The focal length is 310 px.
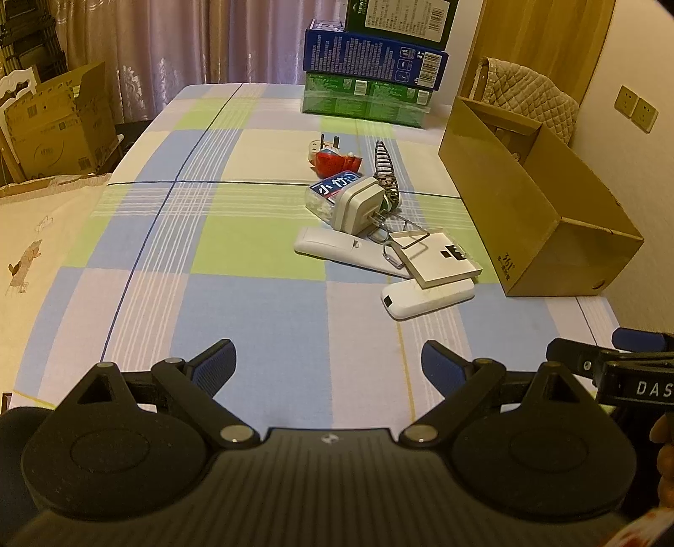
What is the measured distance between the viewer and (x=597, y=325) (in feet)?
1.08

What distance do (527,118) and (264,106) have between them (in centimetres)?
54.7

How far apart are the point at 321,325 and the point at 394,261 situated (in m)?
0.12

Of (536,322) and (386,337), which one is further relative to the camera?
(536,322)

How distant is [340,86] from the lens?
0.55m

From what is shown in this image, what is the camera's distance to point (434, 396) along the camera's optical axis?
261 mm

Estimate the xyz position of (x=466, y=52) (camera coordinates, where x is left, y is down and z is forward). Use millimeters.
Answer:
(-383, -604, 669)

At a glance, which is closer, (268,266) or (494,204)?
(268,266)

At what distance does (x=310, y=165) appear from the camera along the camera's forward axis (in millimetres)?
478

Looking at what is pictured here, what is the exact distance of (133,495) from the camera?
1.42 inches

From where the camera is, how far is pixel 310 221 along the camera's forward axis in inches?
15.50

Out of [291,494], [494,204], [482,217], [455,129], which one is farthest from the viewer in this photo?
[455,129]

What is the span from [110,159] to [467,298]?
4.573 ft

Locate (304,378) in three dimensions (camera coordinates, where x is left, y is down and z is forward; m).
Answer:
(0.022, 0.097, 0.262)

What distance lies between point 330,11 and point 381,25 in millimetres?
1016

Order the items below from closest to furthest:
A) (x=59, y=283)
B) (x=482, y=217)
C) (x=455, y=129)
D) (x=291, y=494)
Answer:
(x=291, y=494) → (x=59, y=283) → (x=482, y=217) → (x=455, y=129)

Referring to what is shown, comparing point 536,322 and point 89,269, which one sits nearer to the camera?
point 89,269

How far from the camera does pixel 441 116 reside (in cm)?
69.7

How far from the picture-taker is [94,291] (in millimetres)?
283

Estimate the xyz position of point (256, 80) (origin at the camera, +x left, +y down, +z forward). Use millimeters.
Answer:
(377, -953, 1374)

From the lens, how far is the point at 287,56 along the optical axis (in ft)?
4.25

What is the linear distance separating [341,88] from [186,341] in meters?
0.54

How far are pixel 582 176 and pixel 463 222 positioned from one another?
10.06 inches
